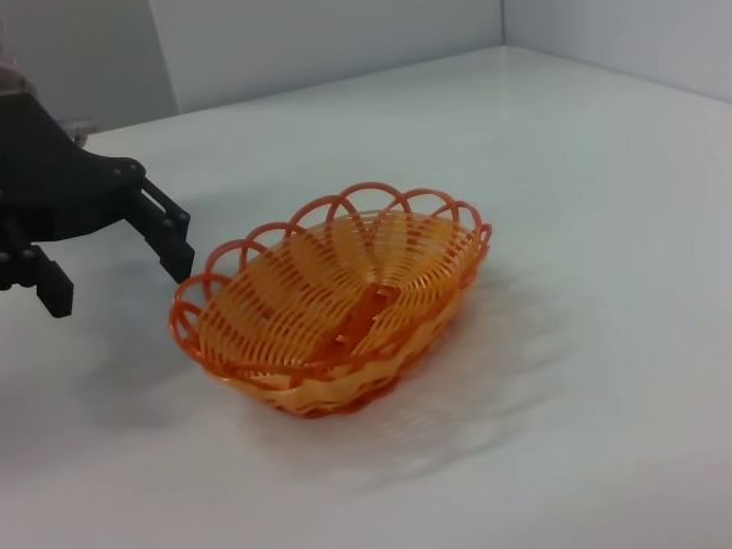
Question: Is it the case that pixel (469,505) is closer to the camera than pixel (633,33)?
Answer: Yes.

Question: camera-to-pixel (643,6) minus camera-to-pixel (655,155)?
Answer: 13.9 cm.

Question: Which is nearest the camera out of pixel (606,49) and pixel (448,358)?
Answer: Pixel (448,358).

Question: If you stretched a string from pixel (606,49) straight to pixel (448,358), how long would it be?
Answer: 50.2 cm.

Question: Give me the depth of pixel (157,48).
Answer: 81.3 cm.

